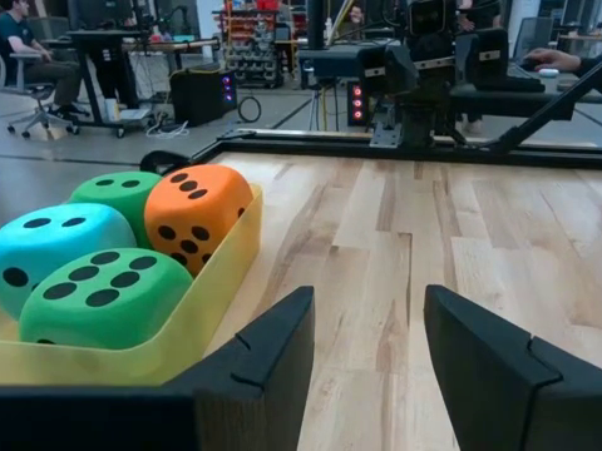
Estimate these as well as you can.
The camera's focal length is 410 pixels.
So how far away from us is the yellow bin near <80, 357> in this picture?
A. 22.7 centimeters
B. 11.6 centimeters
A. 22.7 centimeters
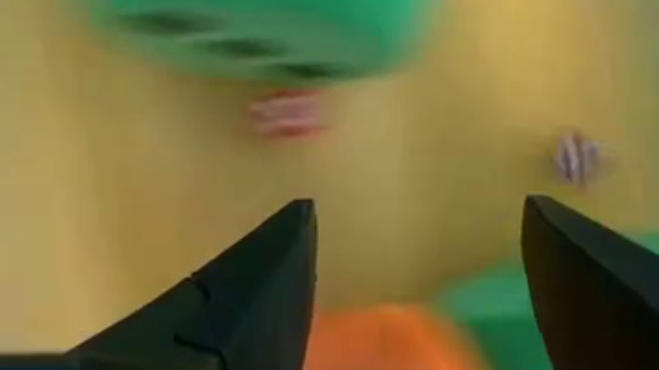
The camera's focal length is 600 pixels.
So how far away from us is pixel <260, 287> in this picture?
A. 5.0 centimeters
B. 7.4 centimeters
B. 7.4 centimeters
